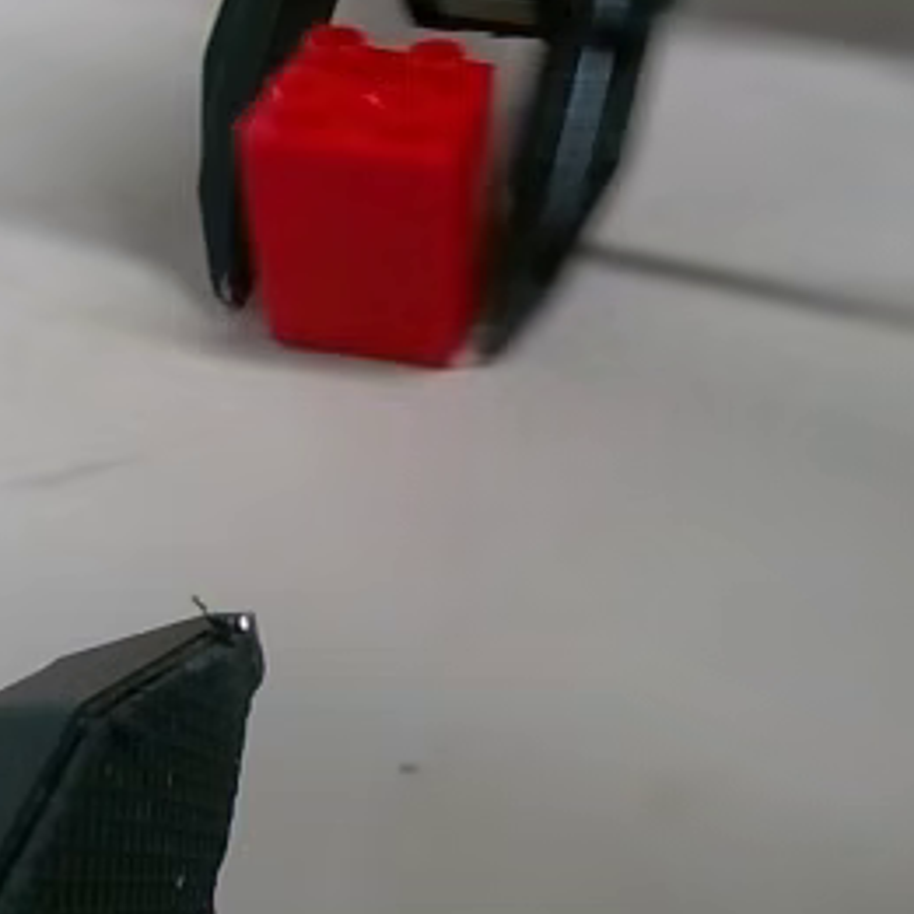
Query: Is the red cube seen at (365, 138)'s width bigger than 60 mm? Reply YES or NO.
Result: NO.
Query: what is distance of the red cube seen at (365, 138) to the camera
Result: 201 mm.
